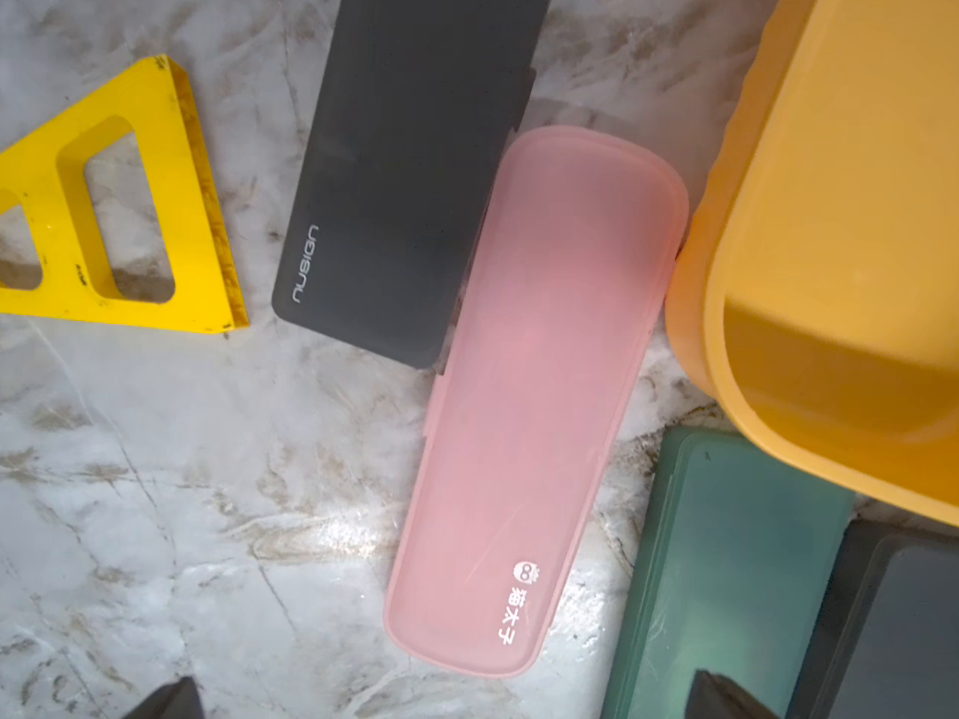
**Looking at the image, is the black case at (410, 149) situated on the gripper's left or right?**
left

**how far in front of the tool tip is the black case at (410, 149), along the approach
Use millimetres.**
139

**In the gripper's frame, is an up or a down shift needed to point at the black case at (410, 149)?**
up

